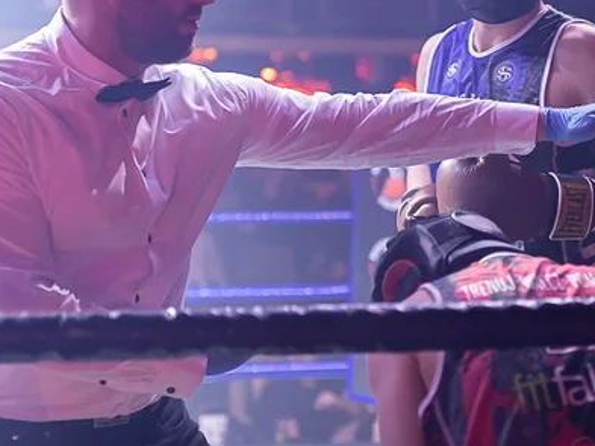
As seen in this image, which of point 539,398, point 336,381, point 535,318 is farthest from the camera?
point 336,381

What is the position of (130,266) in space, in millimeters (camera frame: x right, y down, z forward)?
(-231, 62, 1788)

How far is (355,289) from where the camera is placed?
281 inches

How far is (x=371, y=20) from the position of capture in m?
7.55

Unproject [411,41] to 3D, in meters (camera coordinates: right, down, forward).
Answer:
(0.68, -1.09, 7.35)

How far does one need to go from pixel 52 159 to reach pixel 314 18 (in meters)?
5.90

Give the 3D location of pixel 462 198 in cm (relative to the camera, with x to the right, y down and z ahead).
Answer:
(26, -4, 194)

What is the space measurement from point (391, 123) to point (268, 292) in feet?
16.7

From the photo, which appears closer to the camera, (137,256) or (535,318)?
(535,318)

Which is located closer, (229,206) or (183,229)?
(183,229)

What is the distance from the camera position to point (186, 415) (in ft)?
6.00

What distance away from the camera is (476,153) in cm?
204

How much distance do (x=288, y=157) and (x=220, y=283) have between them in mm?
5095

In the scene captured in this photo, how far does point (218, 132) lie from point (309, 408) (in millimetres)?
5097

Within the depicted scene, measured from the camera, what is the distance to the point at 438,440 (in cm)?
121

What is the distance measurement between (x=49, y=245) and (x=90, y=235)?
0.06 meters

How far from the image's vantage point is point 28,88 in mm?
1764

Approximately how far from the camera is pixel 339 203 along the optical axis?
7.19 metres

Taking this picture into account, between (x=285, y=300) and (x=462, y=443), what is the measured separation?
587cm

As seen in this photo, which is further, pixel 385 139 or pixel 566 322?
pixel 385 139

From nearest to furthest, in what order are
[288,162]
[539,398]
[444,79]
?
[539,398] → [288,162] → [444,79]

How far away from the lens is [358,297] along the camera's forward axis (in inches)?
284

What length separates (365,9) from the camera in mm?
7554
